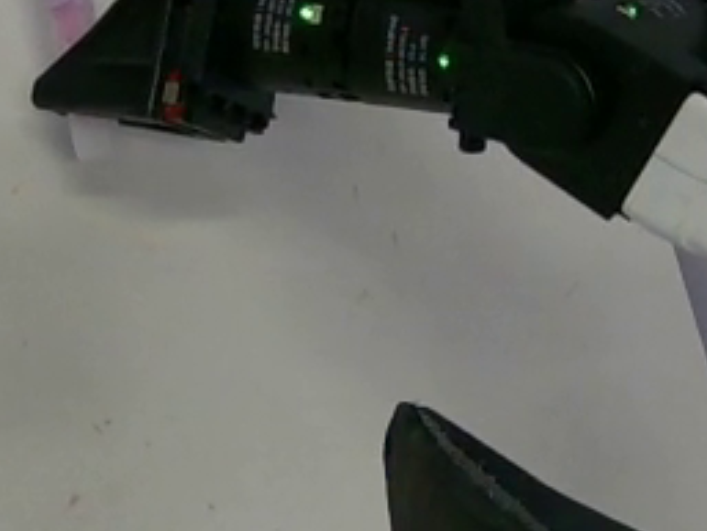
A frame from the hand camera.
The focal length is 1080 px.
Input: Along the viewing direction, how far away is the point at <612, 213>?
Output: 0.381 m.
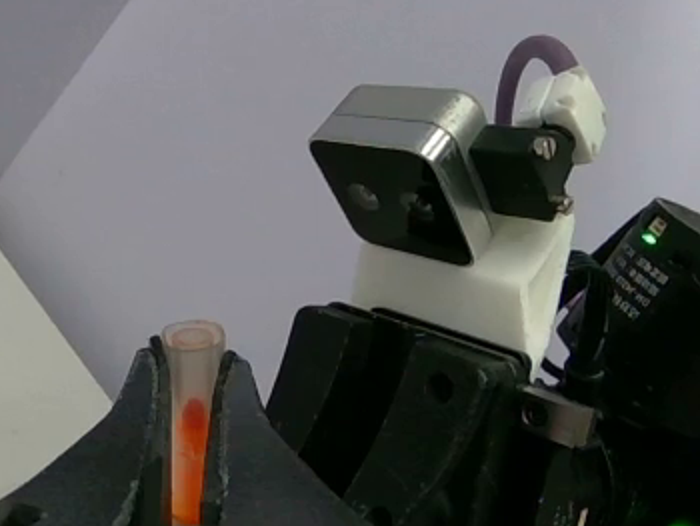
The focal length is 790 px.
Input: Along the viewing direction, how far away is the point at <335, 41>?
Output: 0.759 m.
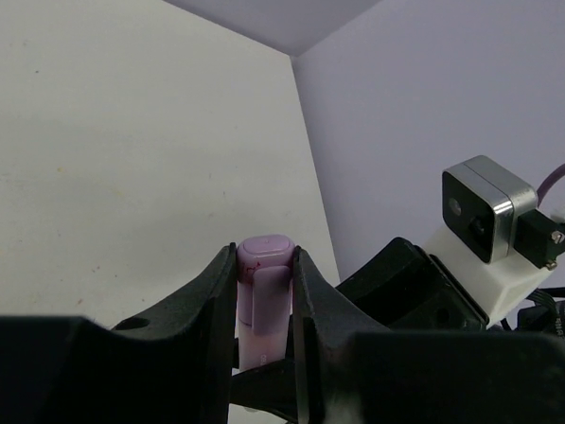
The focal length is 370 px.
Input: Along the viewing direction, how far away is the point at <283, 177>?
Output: 0.715 m.
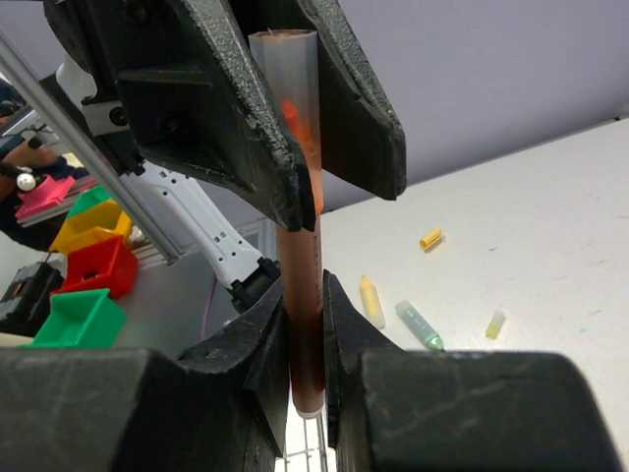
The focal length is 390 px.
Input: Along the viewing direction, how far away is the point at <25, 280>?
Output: 2.101 m.
